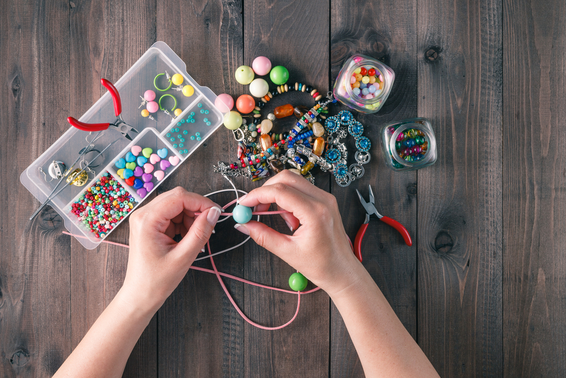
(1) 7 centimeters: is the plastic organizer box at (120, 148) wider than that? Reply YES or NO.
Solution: YES.
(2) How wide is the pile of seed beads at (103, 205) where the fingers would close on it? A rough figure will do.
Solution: About 7 centimeters, judging by the image.
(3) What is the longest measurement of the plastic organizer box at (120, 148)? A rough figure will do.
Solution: Best guess, 24 centimeters.
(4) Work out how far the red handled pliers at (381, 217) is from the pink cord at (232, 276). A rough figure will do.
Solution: 20 centimeters
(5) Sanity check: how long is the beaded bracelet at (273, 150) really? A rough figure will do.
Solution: Around 17 centimeters, longest side.
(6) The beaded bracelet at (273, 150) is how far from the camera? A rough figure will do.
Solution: 51 centimeters from the camera.
